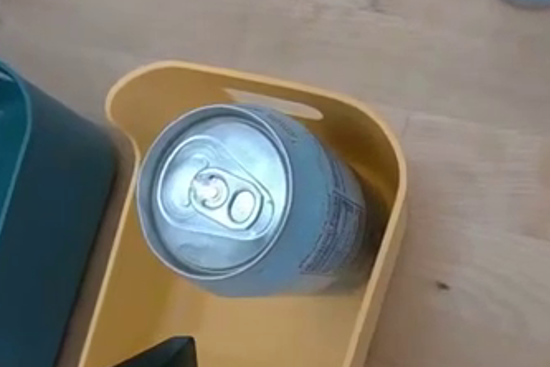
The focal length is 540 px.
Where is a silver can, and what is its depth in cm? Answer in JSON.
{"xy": [253, 210], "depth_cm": 16.2}
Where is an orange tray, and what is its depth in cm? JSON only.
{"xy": [283, 344], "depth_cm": 28.6}
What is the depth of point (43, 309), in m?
0.293
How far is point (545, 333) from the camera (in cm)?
25.0
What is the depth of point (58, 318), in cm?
30.9
